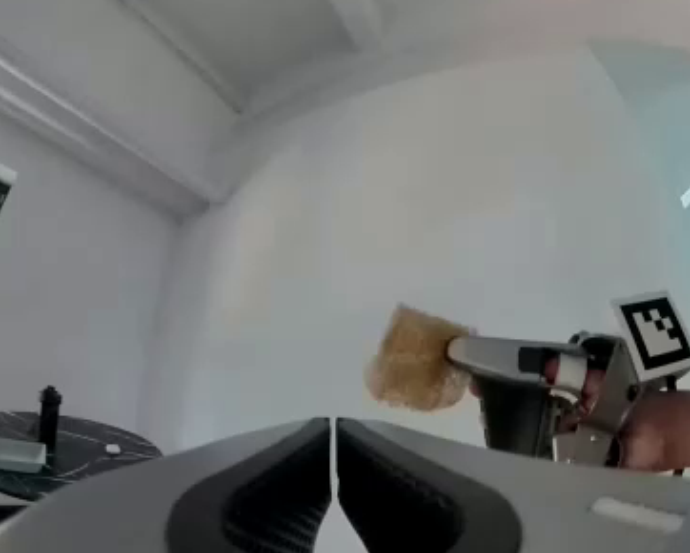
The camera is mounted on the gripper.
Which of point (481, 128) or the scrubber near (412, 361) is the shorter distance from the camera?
the scrubber near (412, 361)
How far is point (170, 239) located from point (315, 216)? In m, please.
approx. 1.128m
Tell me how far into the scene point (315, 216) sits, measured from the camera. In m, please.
approx. 1.255m
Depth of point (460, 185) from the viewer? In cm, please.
approx. 99.7cm
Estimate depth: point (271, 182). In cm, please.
approx. 149.9cm
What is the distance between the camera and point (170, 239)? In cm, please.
approx. 171.9cm
